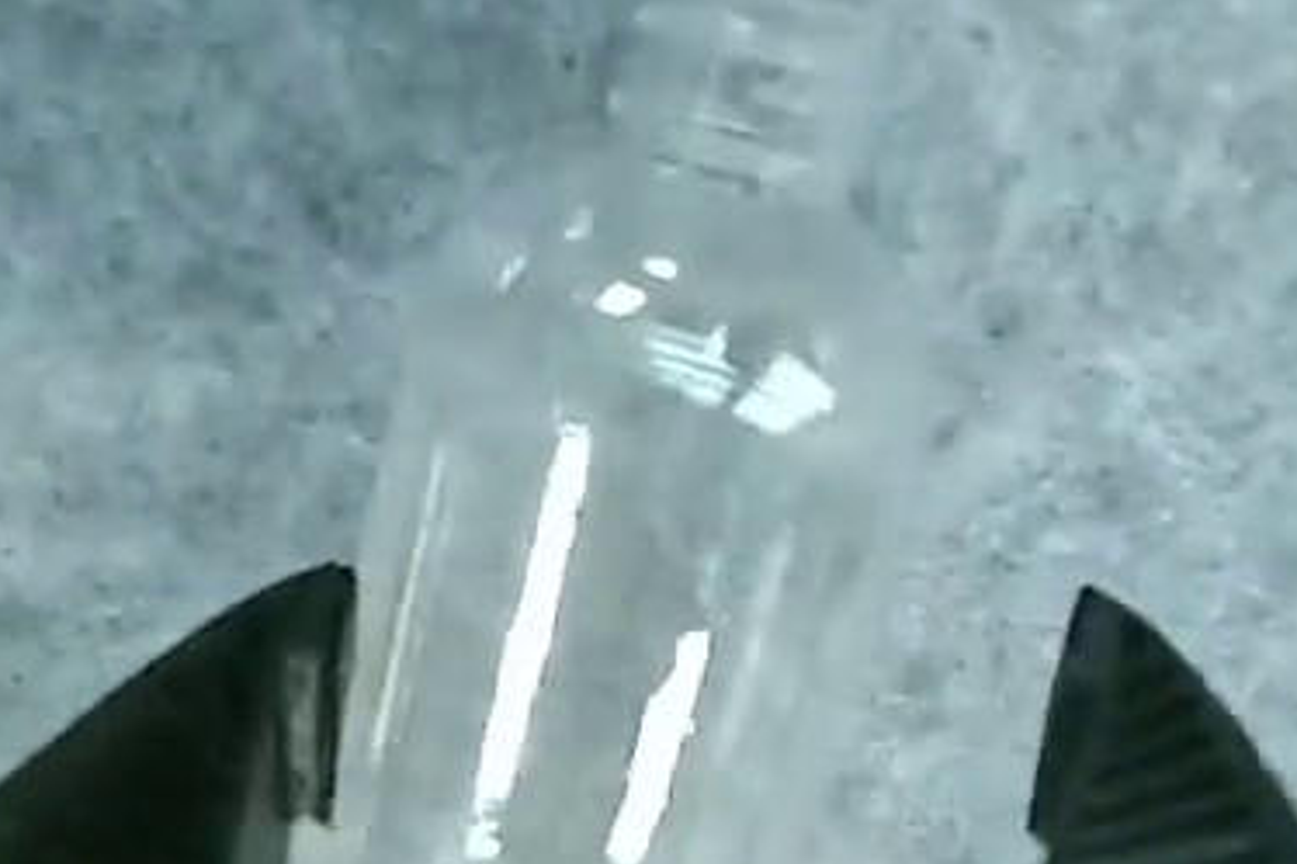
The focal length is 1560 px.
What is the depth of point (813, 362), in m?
0.145
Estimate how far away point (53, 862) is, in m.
0.092
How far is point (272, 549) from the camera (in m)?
0.149
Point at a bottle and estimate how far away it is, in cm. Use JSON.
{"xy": [657, 421], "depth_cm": 14.3}
